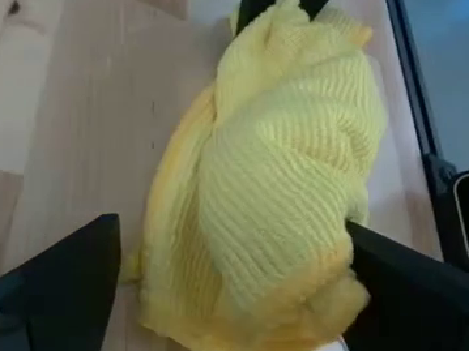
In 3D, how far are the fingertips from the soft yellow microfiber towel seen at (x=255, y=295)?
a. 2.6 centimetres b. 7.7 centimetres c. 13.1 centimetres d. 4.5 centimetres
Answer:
a
